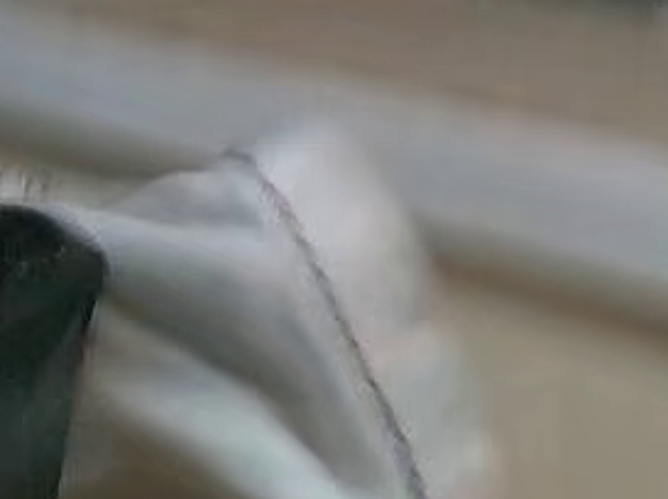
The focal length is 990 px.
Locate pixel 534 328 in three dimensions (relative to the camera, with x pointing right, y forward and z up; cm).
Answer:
(6.4, 31.9, -2.5)

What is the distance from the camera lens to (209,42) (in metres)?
0.444

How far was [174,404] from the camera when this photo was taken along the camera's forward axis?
9.9cm

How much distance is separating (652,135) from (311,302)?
319 millimetres

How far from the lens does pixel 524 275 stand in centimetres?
31.4

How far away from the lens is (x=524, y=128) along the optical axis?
37.7 centimetres

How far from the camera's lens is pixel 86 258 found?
0.326 feet

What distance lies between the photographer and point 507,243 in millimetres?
312

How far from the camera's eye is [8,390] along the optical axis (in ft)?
0.259

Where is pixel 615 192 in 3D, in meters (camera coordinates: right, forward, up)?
(0.093, 0.328, 0.019)

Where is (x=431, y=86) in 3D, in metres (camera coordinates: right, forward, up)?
(0.041, 0.416, 0.069)

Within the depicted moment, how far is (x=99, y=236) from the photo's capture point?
0.319ft

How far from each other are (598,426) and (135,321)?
0.251 metres

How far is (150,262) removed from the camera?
0.097 m
